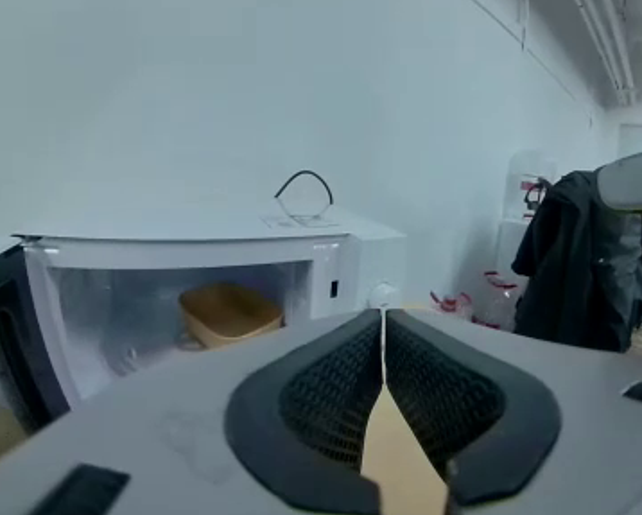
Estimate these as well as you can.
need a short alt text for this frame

A gripper camera view facing an open white microwave with a container inside, against a pale wall.

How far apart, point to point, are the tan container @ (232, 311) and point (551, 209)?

Approx. 81.4cm

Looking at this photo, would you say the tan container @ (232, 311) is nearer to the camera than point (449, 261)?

Yep

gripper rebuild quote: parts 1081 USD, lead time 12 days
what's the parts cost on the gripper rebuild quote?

The parts cost is 1081 USD.

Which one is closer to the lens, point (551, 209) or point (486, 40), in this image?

Point (551, 209)

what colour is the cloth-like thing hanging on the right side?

It's black.

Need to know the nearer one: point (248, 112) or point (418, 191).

Point (248, 112)

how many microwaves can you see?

Just one.

